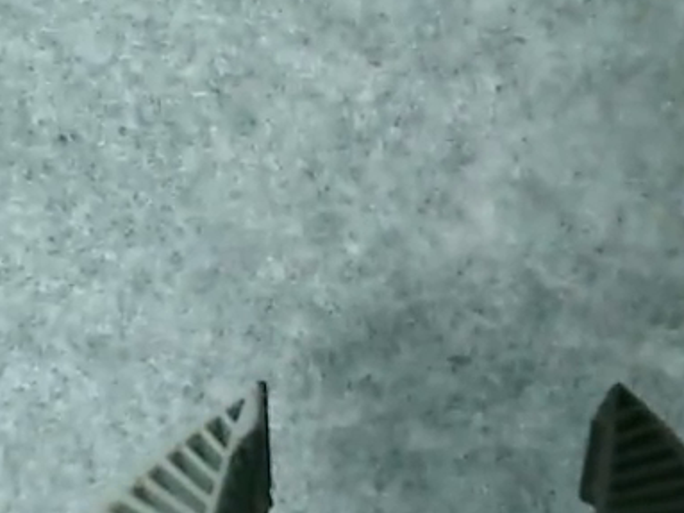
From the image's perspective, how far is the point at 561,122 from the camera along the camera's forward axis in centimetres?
15.6

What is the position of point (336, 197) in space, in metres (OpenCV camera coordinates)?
(-0.001, -0.011, 0.157)

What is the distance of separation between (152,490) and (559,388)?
85 mm

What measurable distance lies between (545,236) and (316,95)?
0.052m

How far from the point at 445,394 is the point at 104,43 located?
9.4cm

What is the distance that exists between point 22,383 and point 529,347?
0.100 m

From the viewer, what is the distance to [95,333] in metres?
0.160

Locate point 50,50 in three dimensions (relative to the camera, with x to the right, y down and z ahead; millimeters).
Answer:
(-56, -39, 159)

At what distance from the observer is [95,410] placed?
161 millimetres

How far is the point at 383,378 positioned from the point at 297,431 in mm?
20

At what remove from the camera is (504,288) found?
15.6 cm

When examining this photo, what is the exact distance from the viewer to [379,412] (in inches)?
6.16

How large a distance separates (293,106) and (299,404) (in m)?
0.058

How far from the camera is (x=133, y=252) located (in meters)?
0.159

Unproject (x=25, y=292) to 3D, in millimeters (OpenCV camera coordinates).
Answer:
(-62, 7, 160)

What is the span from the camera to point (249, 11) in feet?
0.516

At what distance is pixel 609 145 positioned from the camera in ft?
0.510

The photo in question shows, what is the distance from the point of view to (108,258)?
0.159 metres
